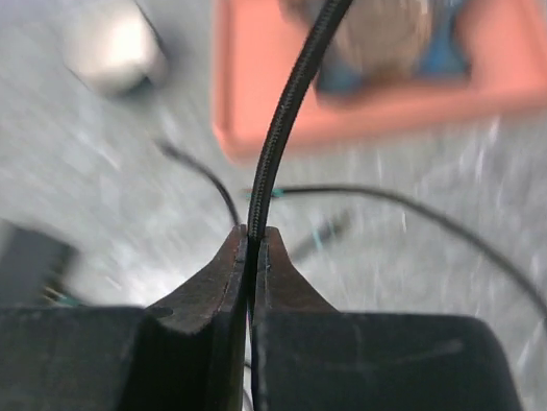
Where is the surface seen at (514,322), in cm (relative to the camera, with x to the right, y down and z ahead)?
(21.4, 10.4, 36.9)

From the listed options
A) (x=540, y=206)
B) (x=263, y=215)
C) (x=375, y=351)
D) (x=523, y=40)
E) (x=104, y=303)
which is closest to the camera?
(x=375, y=351)

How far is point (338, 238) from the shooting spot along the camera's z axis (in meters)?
0.431

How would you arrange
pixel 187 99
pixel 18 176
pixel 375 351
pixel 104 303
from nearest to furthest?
pixel 375 351
pixel 104 303
pixel 187 99
pixel 18 176

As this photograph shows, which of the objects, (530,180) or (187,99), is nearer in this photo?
(530,180)

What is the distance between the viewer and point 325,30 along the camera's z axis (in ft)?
0.340

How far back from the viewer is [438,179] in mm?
420

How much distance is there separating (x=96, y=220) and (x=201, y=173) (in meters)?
0.151

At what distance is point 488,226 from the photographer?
39.6 cm

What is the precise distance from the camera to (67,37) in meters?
0.630

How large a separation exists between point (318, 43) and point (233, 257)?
6.0cm

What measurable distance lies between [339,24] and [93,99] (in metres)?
0.558

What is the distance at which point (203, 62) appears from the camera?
54.3 cm

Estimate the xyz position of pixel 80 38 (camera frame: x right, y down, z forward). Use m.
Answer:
(-0.266, -0.231, 0.549)

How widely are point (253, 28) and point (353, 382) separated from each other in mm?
542

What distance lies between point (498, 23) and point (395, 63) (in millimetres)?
128

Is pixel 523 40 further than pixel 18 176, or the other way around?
pixel 18 176

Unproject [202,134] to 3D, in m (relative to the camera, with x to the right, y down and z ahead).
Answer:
(-0.089, -0.090, 0.511)

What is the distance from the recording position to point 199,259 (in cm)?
46.6

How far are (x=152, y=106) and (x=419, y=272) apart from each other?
39.0cm

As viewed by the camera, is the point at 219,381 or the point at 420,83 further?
the point at 420,83

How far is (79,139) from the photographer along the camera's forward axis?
0.564 m

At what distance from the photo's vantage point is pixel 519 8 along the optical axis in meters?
0.422
